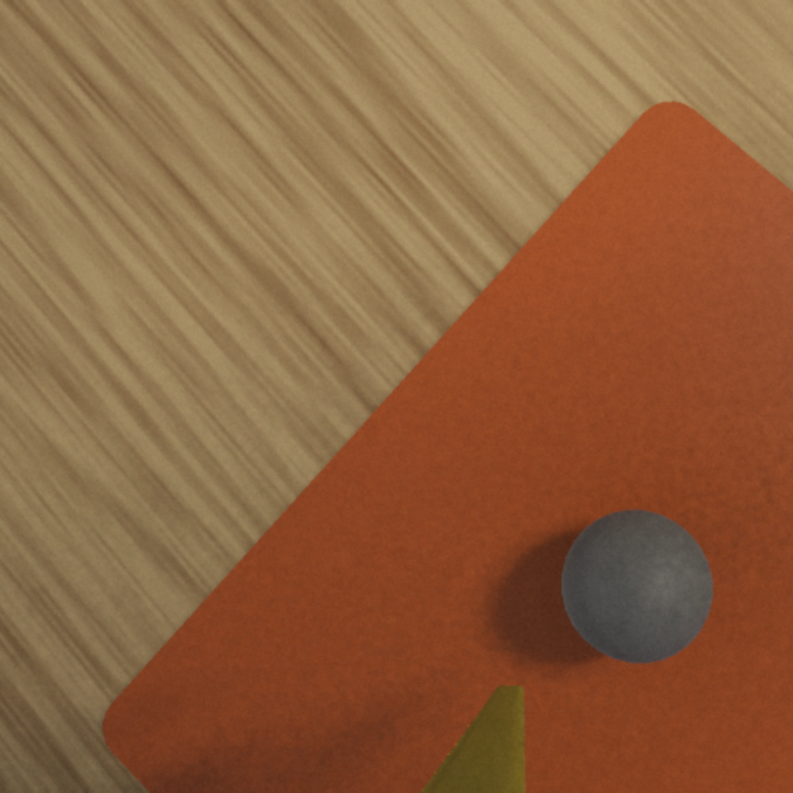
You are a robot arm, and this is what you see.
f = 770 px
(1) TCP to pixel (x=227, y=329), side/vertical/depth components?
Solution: left: 129 millimeters / up: 70 millimeters / forward: 130 millimeters
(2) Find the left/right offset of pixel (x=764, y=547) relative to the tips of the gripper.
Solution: right: 47 millimeters
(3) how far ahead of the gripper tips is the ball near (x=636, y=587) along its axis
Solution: approx. 67 millimeters
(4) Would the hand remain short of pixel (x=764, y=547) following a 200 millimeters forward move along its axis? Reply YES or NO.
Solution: NO
